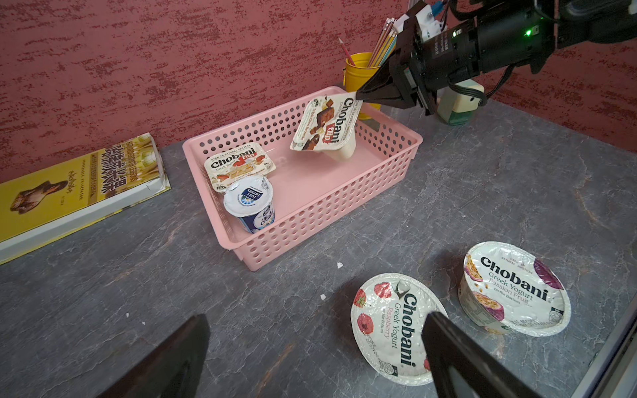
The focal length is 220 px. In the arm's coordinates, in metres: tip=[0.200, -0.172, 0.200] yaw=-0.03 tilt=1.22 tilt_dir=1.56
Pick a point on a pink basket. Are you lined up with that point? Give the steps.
Pink basket: pixel (315, 202)
Going straight down, the gripper lands at: (326, 381)
Offset right in the picture ≈ -0.007 m
Offset up in the picture ≈ 0.171 m
Picture right, in the arm's axes = (cos(yaw), sin(yaw)) = (cos(-0.03), sin(-0.03)) = (1.000, -0.030)
Picture up, in the arm's axes = (-sin(yaw), cos(yaw)) = (0.030, 1.000)
Move = offset right · picture right + offset up · picture up = -0.007 · (1.000, -0.030) + 0.171 · (0.030, 1.000) = (-0.002, 0.171) m
Target = tip + move = (0.200, -0.172) + (-0.002, 0.171) = (0.198, -0.001) m
Length of the move = √((-0.002)² + 0.171²) = 0.171 m
Lined up (within 0.02 m)? 0.171 ≥ 0.02, so no
